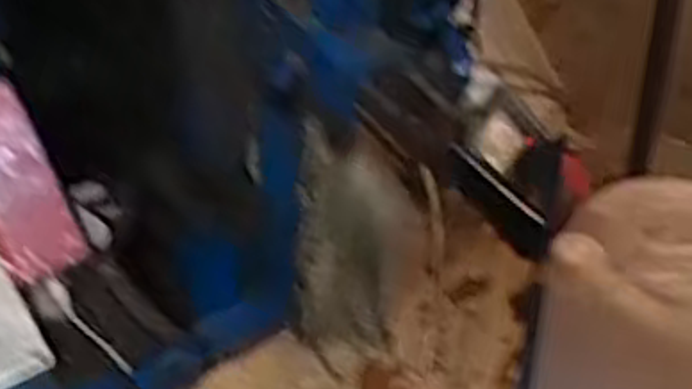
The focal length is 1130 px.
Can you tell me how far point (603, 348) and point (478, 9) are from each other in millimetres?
560

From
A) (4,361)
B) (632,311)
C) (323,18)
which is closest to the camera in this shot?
(323,18)

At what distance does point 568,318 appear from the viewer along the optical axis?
127.4 centimetres

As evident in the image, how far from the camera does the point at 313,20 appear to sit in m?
0.674

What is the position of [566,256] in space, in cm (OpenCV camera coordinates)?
(26.0, 7.3, 132.5)

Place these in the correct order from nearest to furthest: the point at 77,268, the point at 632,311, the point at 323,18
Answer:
the point at 323,18
the point at 77,268
the point at 632,311

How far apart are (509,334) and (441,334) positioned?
139 millimetres

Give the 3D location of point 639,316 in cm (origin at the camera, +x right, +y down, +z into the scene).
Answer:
(33.8, 14.1, 128.5)

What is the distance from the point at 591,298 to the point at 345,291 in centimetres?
48.4

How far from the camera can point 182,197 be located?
98.0 cm

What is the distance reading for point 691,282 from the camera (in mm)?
1330

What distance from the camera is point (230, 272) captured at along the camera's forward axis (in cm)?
99.9

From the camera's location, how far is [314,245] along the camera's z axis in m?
0.895

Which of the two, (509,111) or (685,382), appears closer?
(509,111)

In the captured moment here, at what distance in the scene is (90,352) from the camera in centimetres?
87.0

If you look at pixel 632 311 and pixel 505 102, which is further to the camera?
pixel 632 311

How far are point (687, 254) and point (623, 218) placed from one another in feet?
0.285

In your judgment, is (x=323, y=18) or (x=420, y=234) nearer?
(x=323, y=18)

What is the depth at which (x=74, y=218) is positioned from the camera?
2.986ft

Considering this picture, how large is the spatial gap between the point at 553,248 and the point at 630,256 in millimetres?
94

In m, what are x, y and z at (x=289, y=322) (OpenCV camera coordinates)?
(-0.045, 0.104, 0.930)

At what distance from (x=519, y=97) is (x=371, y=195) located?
0.151m

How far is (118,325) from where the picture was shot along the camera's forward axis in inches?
34.88
